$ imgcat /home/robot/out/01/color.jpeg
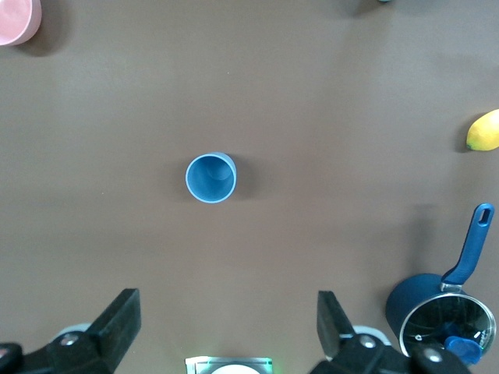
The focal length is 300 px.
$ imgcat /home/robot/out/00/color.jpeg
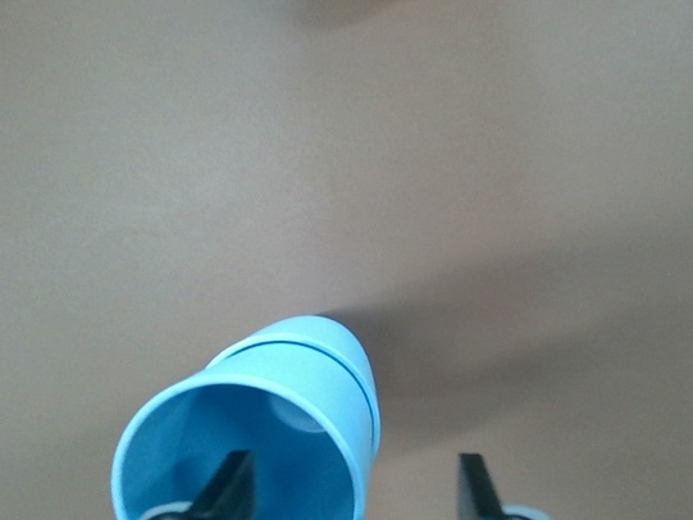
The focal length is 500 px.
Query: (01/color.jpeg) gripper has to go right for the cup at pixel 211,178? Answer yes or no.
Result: No
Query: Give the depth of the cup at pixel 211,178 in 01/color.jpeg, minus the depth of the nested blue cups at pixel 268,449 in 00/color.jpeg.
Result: 0.335 metres
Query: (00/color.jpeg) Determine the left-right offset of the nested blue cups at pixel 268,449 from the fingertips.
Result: 0.050 metres to the left
